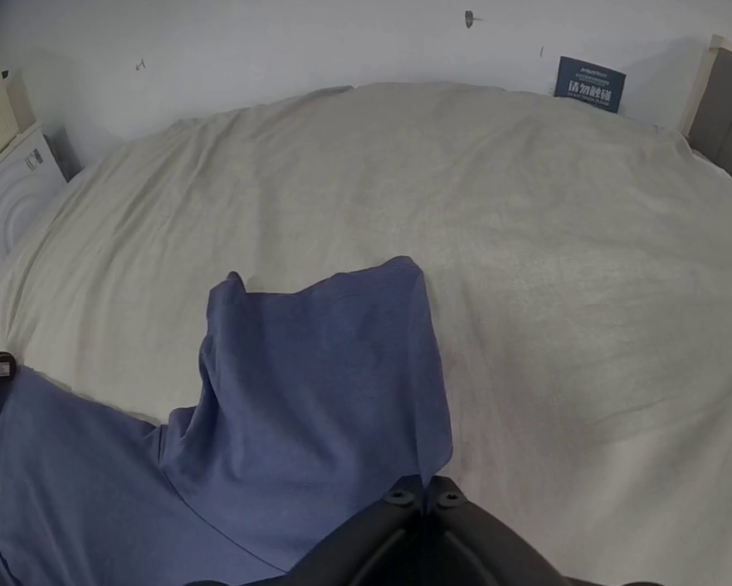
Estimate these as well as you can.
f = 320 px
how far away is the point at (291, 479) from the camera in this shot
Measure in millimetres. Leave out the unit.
132
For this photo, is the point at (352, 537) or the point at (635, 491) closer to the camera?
point at (352, 537)
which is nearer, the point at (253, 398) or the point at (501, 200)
point at (253, 398)
